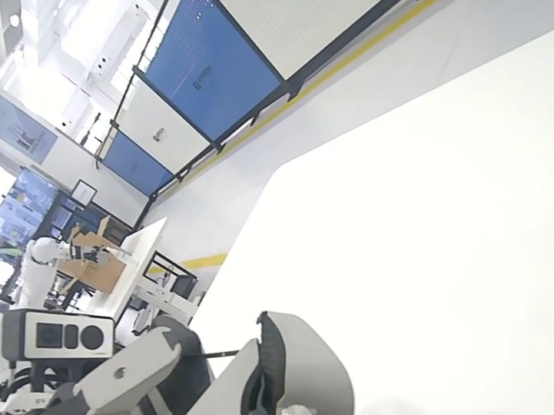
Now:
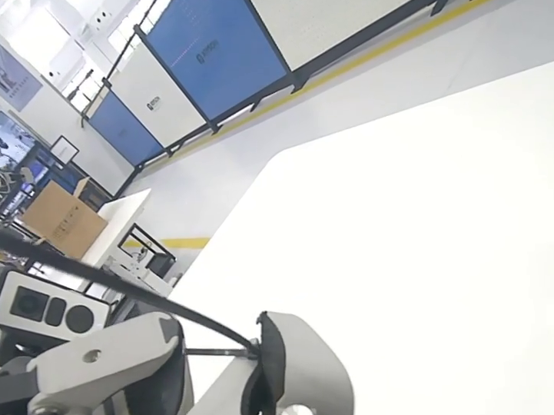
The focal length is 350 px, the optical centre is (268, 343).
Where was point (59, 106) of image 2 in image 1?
[74, 153]
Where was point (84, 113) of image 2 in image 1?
[97, 155]
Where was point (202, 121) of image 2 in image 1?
[206, 143]
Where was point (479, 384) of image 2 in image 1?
[476, 360]
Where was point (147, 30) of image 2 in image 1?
[144, 67]
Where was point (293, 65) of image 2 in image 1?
[285, 74]
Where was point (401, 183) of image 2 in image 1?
[392, 181]
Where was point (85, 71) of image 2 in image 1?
[94, 116]
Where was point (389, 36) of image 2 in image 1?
[378, 28]
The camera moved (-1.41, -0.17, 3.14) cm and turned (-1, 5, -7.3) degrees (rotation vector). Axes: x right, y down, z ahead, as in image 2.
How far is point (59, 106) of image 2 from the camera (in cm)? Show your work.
In image 1: (74, 153)
Lens distortion: too large to triangulate
Estimated depth ≈ 402.0 cm
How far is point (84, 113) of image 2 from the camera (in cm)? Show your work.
In image 1: (97, 155)
Lens distortion: too large to triangulate
Estimated depth ≈ 412.7 cm
